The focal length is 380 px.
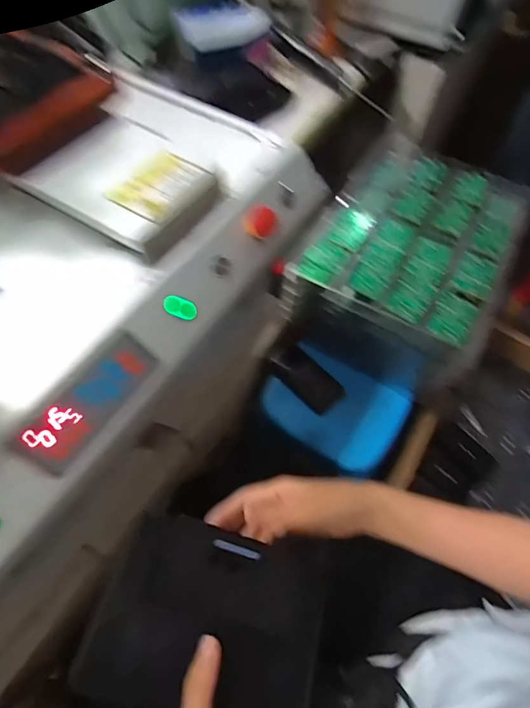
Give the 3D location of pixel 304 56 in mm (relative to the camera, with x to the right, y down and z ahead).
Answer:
(77, -567, 744)

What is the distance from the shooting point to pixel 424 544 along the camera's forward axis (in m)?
0.374

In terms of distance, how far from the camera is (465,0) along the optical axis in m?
0.715

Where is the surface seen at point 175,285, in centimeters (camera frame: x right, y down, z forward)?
(-7.9, -6.0, 34.2)

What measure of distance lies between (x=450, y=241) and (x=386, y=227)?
0.126 m

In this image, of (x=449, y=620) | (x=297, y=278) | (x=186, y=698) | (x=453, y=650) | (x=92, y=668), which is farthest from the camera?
(x=297, y=278)

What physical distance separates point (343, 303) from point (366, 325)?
0.192 ft

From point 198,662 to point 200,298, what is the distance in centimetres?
29.4

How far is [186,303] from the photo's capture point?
0.343 m

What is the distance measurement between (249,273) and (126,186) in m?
0.134

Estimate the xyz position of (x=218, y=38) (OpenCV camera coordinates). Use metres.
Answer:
(-0.082, -0.560, 0.696)

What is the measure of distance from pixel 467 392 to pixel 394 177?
52.3 cm

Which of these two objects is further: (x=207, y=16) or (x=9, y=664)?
(x=207, y=16)

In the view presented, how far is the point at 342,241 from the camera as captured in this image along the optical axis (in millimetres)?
723

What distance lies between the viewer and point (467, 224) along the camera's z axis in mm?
738

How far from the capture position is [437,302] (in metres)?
0.661

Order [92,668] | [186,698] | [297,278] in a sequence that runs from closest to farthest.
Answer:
[186,698]
[92,668]
[297,278]

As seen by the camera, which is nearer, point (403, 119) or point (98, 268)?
point (98, 268)

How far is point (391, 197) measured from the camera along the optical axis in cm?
80.6

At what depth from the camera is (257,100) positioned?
2.170 feet

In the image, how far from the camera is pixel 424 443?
798 mm

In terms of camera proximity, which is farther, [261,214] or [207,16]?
[207,16]

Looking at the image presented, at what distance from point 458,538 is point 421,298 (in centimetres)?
42.1
